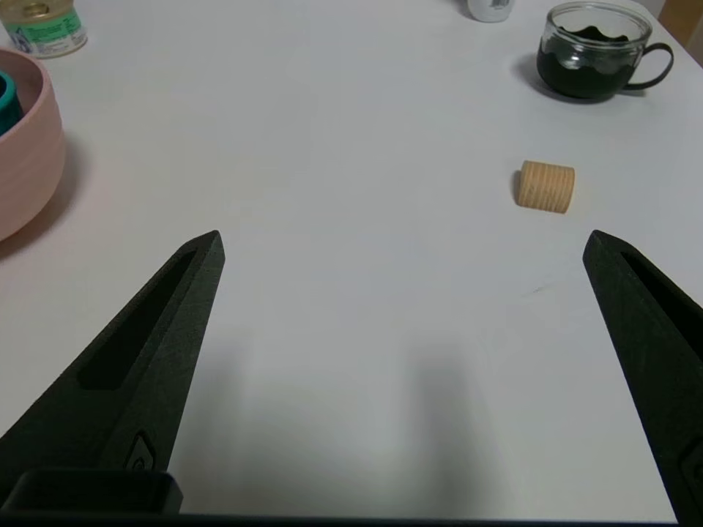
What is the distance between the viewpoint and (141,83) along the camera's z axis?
41.0 centimetres

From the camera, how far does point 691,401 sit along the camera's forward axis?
75mm

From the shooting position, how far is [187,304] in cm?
9.8

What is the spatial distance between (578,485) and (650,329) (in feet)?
0.428

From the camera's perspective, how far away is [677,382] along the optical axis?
7.9 cm

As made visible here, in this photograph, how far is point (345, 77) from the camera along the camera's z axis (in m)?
0.410

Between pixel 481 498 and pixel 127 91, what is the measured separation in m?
0.400

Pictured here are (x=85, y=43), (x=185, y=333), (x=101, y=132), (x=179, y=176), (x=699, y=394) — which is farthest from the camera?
(x=85, y=43)

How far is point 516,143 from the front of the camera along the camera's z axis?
0.343 m

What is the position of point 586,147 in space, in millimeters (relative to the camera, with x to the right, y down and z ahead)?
(170, -84, 339)

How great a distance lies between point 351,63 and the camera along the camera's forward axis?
16.78 inches

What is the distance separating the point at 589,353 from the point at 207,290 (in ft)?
0.631

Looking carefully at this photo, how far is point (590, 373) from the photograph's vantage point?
0.220 m

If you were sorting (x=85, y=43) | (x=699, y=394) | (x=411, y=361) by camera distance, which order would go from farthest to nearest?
(x=85, y=43), (x=411, y=361), (x=699, y=394)

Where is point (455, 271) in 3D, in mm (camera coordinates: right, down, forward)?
(58, 5, 263)

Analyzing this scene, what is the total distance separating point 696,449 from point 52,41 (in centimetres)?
53.9

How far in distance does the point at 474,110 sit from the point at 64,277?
1.008ft

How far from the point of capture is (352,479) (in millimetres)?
192

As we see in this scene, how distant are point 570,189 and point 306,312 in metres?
0.175

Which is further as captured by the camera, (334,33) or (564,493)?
(334,33)

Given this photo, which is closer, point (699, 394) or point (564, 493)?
point (699, 394)

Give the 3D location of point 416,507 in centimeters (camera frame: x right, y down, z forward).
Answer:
(2.5, 9.6, 18.4)

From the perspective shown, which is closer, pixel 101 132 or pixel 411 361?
pixel 411 361
